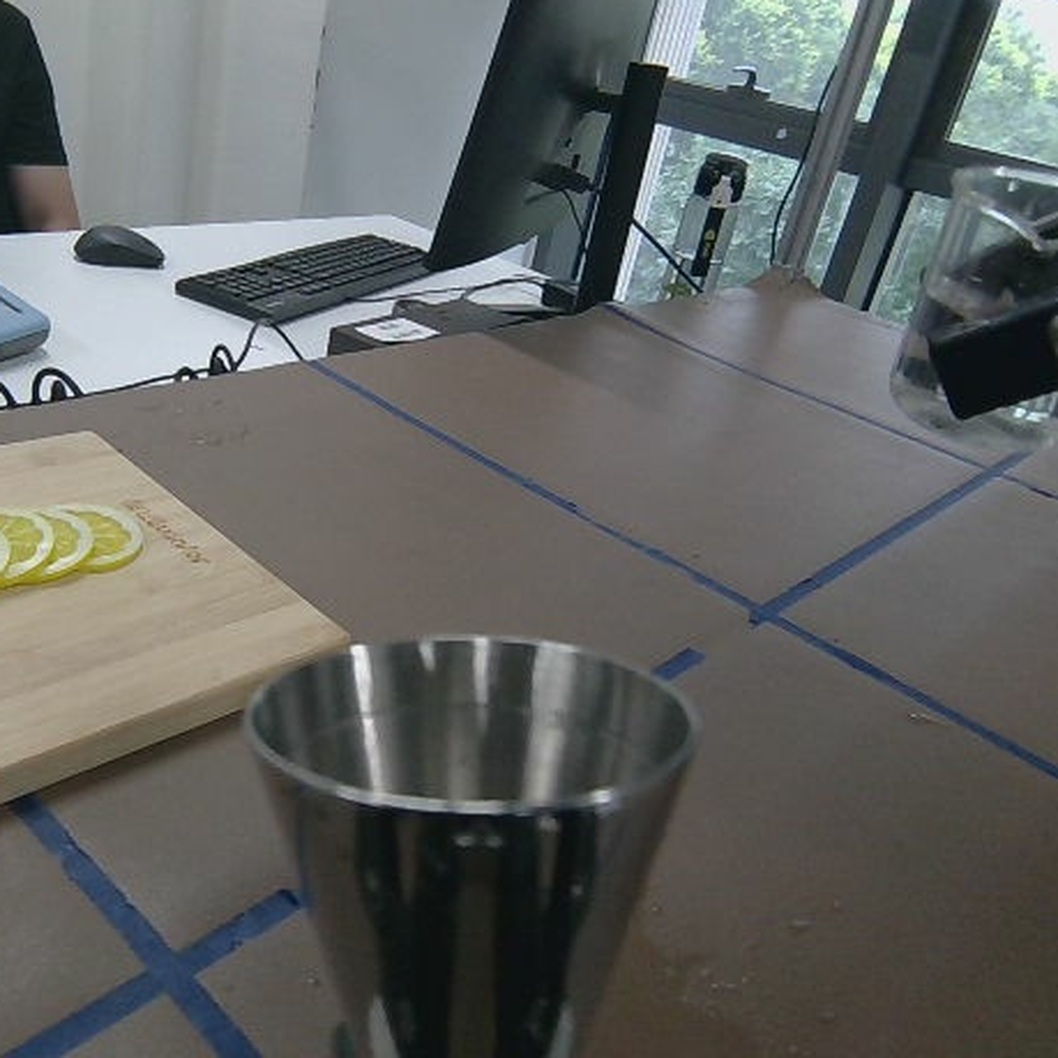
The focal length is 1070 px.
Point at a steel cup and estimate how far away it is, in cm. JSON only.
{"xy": [443, 930], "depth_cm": 10.2}
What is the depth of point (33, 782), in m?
0.385
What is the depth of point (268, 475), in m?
0.649
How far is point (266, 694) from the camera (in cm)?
12.5
